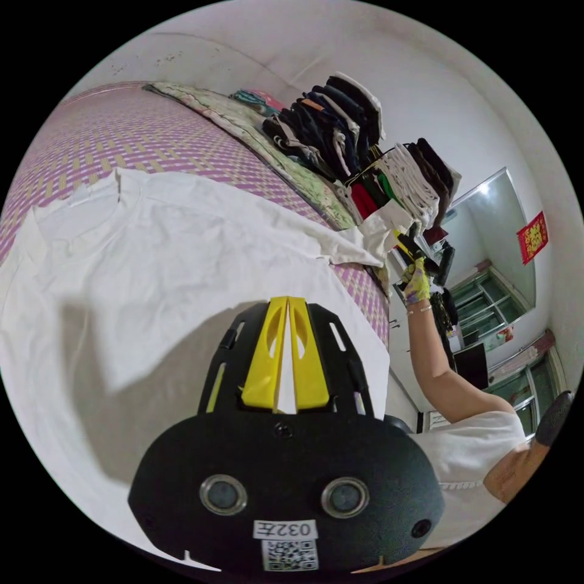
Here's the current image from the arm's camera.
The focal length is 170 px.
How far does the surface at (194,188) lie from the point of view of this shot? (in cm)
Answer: 19.9
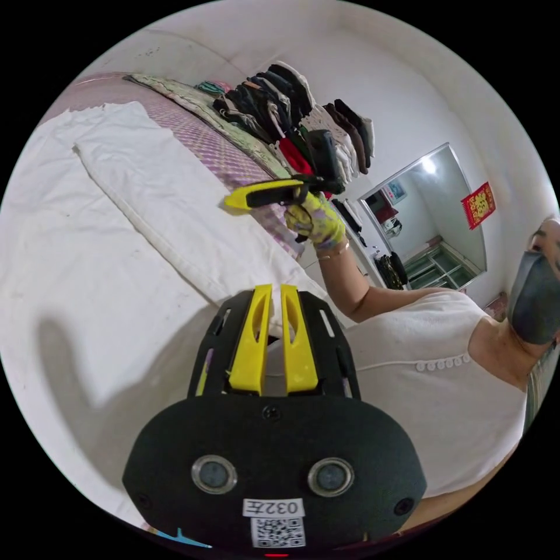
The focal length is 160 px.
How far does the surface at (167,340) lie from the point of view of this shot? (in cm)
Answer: 10.4
